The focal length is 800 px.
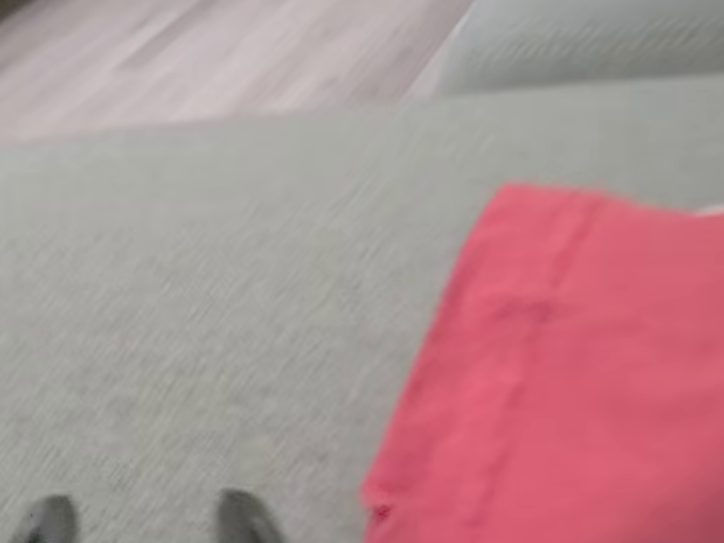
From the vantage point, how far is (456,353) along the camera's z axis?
0.471 ft

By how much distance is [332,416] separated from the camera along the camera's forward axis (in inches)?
7.63

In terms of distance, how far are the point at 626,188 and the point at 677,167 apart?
19 mm

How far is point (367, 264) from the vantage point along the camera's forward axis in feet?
0.81

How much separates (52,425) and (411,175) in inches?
5.90

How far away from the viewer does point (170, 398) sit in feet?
0.69

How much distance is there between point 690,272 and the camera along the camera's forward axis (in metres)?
0.15

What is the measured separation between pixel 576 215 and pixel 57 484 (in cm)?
13.0

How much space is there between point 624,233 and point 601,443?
0.157ft

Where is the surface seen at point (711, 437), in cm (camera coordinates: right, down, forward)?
(4.6, 2.3, 12.0)

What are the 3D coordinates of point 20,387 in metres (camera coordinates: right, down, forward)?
(-0.101, 0.032, 0.225)

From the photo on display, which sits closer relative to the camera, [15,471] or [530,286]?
[530,286]

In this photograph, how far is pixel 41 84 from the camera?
6.093ft

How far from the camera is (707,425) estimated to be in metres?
0.12

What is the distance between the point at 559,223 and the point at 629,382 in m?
0.04

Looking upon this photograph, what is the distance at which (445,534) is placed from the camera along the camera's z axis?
0.12m

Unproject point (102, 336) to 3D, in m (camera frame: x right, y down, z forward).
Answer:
(-0.078, 0.018, 0.240)

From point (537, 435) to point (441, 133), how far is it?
20.9 centimetres

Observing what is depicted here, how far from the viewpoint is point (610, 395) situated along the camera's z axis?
0.428 feet
